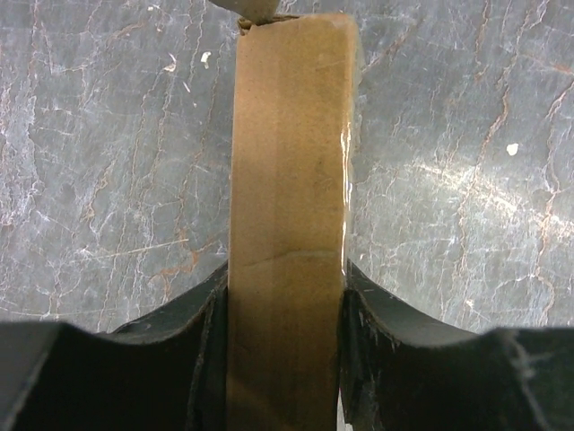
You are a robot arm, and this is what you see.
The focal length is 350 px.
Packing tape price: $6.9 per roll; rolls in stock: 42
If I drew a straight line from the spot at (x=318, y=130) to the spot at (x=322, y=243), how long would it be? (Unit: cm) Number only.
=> 3.1
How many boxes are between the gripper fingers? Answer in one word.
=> One
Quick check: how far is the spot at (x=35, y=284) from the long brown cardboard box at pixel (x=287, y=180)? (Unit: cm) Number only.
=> 25.6
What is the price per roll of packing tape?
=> $6.9 per roll
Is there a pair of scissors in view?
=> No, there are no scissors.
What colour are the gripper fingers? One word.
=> Black
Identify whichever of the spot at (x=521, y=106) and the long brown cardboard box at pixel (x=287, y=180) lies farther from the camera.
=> spot at (x=521, y=106)
